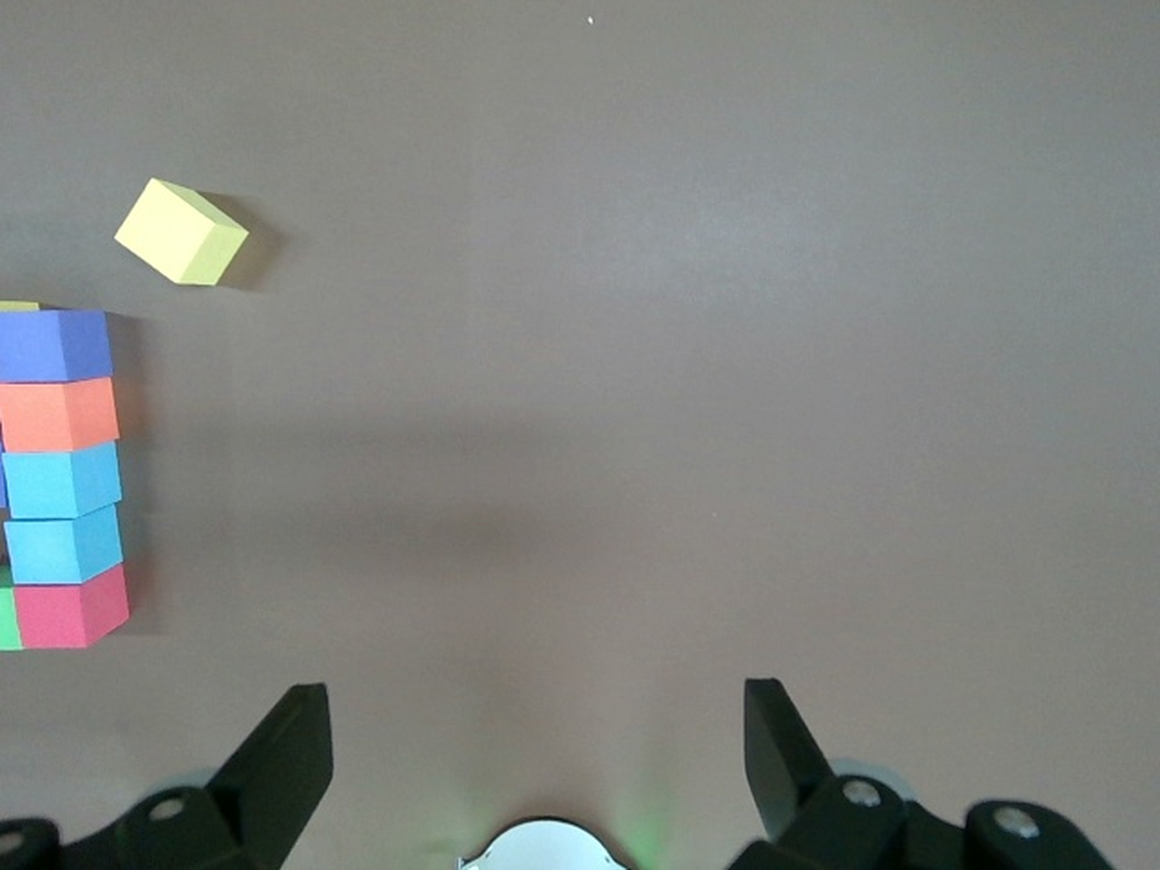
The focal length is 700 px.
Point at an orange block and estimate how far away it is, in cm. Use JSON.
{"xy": [46, 417], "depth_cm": 59.7}
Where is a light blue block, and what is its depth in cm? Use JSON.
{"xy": [49, 551], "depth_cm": 61.7}
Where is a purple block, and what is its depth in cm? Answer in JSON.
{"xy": [46, 345], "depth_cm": 58.6}
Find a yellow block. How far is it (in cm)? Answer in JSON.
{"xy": [174, 227], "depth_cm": 56.8}
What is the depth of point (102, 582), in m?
0.65
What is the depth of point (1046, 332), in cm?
63.8
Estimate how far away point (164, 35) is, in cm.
60.0
